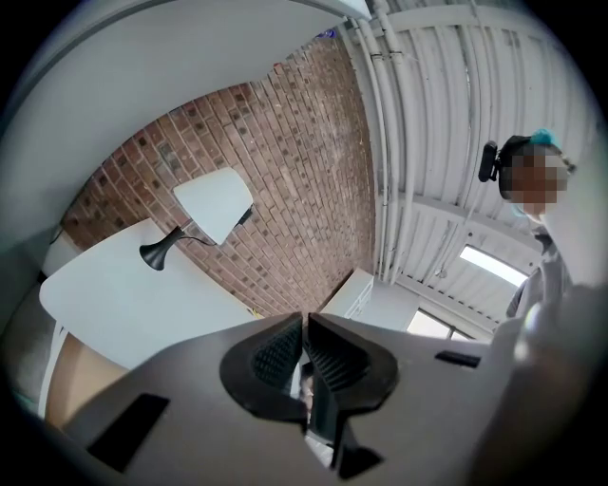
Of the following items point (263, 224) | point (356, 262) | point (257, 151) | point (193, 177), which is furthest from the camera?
point (356, 262)

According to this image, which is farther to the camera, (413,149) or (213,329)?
(413,149)

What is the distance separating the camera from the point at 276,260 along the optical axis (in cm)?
103.9

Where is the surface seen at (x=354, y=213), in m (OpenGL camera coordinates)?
(0.563, 0.314, -1.532)

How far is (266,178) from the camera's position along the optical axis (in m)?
0.768

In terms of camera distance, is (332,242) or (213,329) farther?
(332,242)

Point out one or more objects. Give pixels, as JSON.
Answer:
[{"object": "desk", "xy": [114, 294]}]

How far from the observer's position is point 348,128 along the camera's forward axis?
3.358 ft

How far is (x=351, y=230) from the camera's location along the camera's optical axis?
1.618 metres

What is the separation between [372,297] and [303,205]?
8.789ft

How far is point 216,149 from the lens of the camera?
54.3cm

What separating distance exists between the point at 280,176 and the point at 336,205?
2.075ft

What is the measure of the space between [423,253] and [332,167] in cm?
232.4

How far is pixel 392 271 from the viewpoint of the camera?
2.430m

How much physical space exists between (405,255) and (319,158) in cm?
257.6

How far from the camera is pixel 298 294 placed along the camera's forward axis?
4.517 feet

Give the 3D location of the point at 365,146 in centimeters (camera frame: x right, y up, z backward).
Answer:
(63.1, 98.1, -126.0)

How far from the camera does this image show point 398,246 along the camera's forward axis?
1965mm
